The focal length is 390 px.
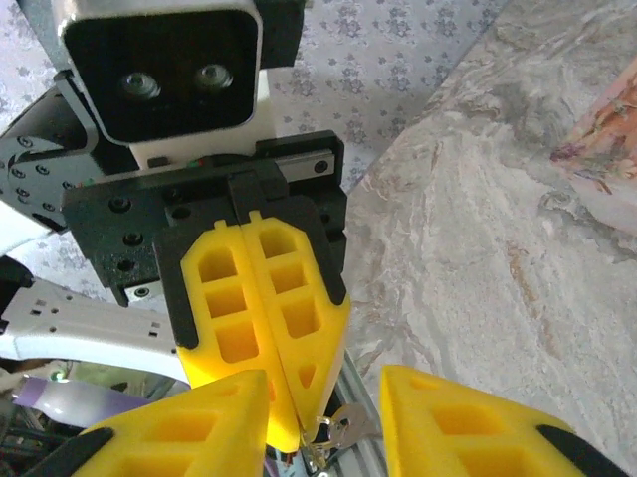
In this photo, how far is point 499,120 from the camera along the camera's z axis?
19.01 inches

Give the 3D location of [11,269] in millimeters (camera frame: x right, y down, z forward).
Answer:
(-294, 29, 367)

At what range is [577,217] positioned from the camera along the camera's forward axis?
1.146 feet

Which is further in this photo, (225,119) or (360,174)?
(360,174)

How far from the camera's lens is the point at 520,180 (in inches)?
16.38

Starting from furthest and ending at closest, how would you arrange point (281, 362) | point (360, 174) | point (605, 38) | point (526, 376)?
1. point (360, 174)
2. point (605, 38)
3. point (526, 376)
4. point (281, 362)

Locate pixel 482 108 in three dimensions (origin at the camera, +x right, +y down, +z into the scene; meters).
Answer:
(0.217, -0.175, 0.517)

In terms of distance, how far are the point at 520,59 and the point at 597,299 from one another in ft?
1.163

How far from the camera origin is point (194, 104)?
4.10 inches

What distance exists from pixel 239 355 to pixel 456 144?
48.7cm

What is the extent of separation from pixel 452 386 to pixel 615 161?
0.866ft

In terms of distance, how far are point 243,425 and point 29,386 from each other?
30.63 inches

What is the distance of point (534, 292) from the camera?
0.345 metres

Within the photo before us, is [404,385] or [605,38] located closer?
[404,385]

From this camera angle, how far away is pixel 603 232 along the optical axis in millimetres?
327

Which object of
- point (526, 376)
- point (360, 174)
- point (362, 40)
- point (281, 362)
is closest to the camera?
point (281, 362)

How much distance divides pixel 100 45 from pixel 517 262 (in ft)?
1.247

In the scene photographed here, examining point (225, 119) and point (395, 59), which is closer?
point (225, 119)

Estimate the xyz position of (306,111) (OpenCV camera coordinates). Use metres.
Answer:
(-0.023, -0.213, 0.648)

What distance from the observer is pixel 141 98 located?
0.318ft

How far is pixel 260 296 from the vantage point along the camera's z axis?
11.1 cm

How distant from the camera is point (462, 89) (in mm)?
570

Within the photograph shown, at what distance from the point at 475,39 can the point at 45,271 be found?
839mm
